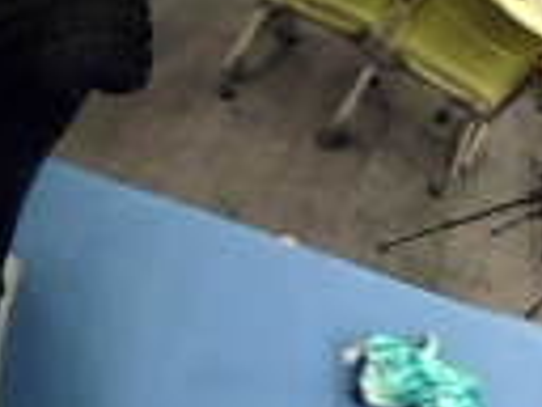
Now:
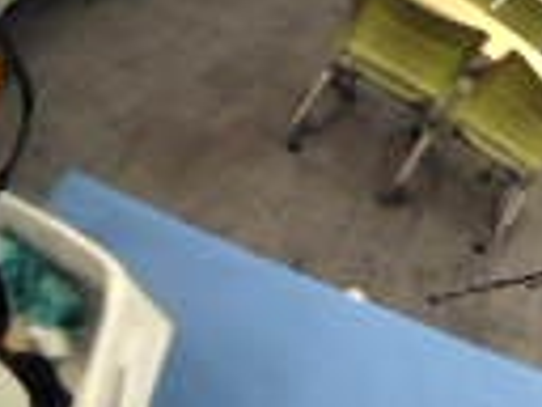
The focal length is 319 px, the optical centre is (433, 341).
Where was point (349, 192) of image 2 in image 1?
[286, 138]
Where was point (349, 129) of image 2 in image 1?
[287, 72]
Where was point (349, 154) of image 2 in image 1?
[287, 98]
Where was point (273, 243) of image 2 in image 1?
[203, 194]
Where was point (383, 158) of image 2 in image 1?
[325, 101]
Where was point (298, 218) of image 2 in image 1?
[231, 167]
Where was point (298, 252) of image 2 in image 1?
[230, 201]
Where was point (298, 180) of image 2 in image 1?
[231, 128]
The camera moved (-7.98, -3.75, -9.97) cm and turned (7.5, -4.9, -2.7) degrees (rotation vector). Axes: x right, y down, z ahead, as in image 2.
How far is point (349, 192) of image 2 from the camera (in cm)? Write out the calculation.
Same point in image 1: (286, 138)
Lens distortion: too large to triangulate
Depth by eye ≈ 136.2 cm
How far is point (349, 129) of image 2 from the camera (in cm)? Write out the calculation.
Same point in image 1: (287, 72)
Lens distortion: too large to triangulate
Depth by eye ≈ 145.8 cm
